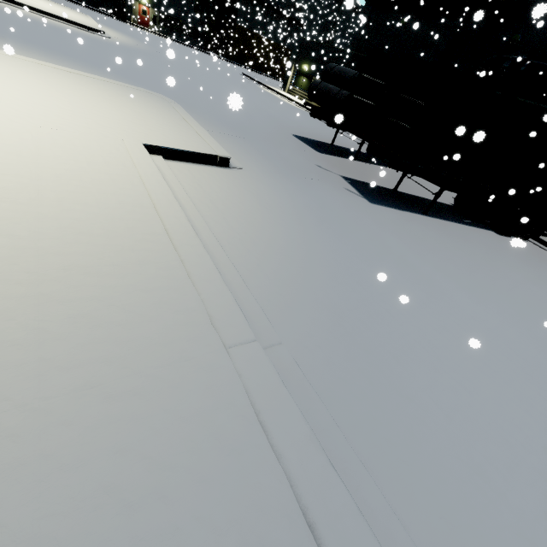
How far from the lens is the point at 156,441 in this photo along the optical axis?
1.73 metres

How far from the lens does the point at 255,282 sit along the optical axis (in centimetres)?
370

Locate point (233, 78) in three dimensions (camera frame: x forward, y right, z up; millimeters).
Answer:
(26391, -3835, 18845)

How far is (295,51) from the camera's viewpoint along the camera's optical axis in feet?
94.3

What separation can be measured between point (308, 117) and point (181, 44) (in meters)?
34.1

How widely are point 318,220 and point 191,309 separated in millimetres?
4199

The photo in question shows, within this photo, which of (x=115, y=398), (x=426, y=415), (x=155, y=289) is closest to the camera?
(x=115, y=398)

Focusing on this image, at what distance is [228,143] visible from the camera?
8516 millimetres

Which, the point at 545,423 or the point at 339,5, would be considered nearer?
the point at 545,423

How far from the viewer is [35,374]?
1.79 meters

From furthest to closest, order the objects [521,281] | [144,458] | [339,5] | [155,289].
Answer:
[339,5] → [521,281] → [155,289] → [144,458]

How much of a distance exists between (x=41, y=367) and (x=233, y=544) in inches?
63.8

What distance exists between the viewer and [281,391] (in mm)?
2248

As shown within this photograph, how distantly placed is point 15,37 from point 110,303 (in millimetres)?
14423

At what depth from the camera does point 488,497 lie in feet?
8.00

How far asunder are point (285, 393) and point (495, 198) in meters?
12.5

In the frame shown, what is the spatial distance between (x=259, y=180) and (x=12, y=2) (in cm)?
2191

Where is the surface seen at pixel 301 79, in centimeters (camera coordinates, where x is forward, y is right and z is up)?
(2891, 294, 2055)

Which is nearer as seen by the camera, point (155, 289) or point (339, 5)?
point (155, 289)

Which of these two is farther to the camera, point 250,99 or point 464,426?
point 250,99

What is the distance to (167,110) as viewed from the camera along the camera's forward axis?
8.08 meters

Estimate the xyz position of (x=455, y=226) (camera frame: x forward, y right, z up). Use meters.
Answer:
(9.77, 6.52, 1.66)

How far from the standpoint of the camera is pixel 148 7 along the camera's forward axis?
1517 inches
